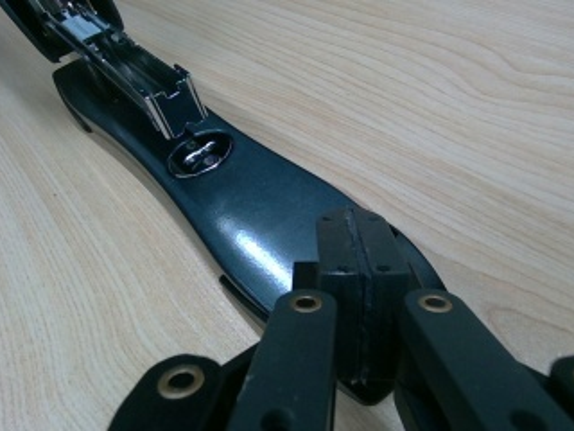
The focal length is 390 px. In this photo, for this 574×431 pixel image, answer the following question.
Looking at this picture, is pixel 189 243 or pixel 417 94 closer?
pixel 189 243

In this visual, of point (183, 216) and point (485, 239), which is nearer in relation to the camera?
point (485, 239)

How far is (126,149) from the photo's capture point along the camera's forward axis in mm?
175

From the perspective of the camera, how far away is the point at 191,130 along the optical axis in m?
0.163

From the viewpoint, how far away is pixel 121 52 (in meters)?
0.171

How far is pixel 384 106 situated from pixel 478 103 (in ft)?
0.135

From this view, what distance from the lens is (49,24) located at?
197 mm

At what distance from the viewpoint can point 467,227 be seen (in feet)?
0.426

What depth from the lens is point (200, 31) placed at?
0.863 ft

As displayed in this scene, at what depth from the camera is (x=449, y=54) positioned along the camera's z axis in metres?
0.194

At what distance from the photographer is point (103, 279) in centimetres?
14.7

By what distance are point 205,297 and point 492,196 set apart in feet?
0.351

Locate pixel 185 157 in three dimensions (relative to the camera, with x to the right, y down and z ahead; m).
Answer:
(-0.040, -0.023, 0.157)

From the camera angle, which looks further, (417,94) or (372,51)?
(372,51)

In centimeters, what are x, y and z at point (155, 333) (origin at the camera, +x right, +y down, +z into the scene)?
(-4.3, 3.8, 12.9)

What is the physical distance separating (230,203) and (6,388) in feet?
0.298

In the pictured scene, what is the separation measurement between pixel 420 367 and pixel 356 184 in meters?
0.099
